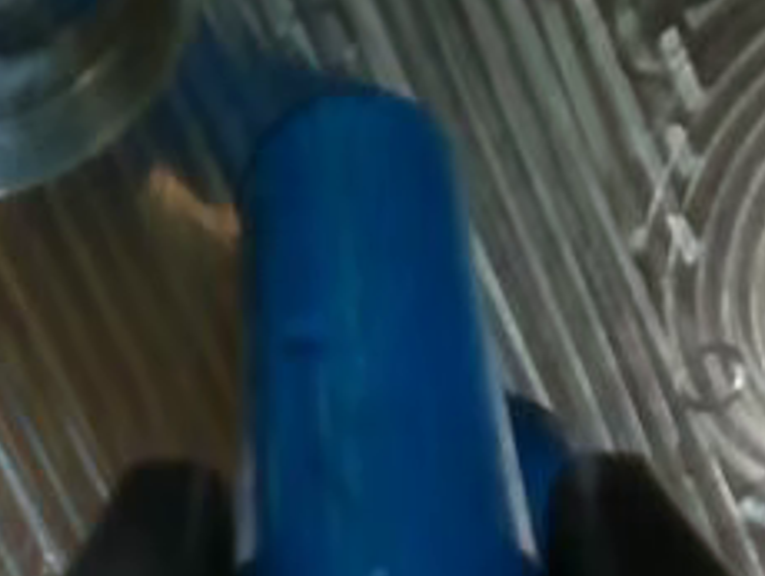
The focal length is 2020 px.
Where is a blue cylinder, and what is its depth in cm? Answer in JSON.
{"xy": [394, 564], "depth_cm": 9.8}
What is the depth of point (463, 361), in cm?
12.0
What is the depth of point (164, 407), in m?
0.166
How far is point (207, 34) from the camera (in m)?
0.158
